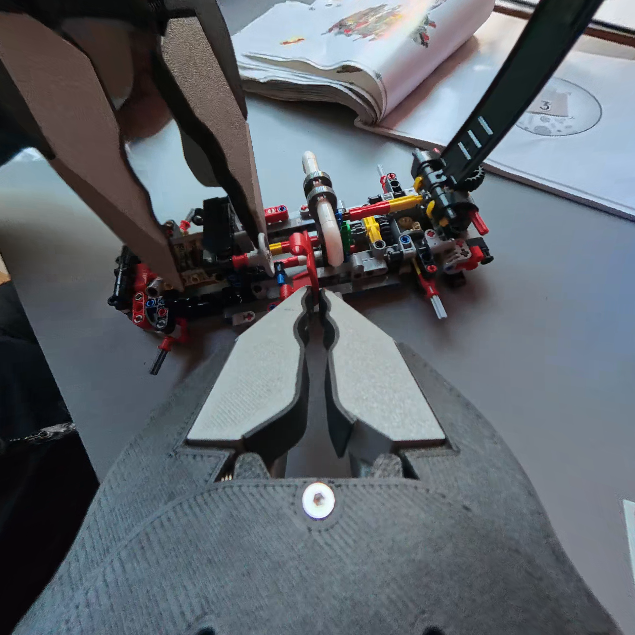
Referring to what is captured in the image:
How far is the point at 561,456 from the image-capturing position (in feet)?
0.438

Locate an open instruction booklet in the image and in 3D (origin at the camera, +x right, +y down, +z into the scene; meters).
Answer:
(343, 51), at (0.025, -0.249, 0.249)

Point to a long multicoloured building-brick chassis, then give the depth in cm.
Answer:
(378, 240), 16.0 cm

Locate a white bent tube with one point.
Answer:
(331, 237)

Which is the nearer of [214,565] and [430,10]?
[214,565]

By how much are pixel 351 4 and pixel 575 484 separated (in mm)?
523

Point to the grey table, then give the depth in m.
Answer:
(515, 343), 0.158 m

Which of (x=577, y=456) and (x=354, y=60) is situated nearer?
(x=577, y=456)

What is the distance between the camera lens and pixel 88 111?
9.8 cm

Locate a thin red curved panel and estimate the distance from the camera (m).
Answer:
(309, 271), 0.145 m

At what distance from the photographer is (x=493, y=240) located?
189mm

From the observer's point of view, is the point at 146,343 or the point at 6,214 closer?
the point at 146,343

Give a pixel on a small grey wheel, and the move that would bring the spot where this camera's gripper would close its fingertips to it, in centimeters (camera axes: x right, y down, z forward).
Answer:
(264, 252), offset (-2.8, -2.1, -0.9)

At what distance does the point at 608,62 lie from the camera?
0.830ft

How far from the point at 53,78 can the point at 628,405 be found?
0.948ft

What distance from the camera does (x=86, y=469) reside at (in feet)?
0.699

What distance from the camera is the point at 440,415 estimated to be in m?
0.070

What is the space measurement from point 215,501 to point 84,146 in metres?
0.129

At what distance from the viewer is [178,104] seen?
0.121 m

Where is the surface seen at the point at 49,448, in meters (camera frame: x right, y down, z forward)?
(-0.197, 0.096, 0.196)

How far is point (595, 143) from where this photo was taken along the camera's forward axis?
0.213m

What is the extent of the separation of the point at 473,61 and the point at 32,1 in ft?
1.151

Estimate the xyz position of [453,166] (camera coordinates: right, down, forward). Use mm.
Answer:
(72, -80, 142)
